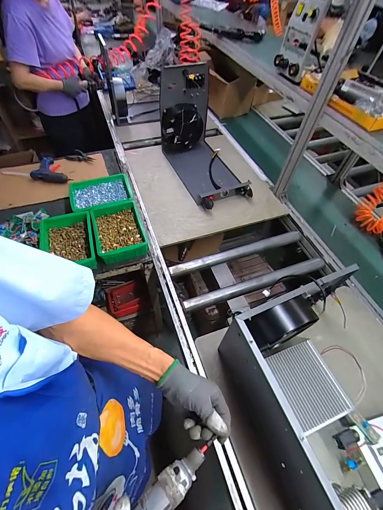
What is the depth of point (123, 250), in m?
0.91
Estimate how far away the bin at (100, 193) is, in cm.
105.0
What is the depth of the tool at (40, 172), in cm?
116.2
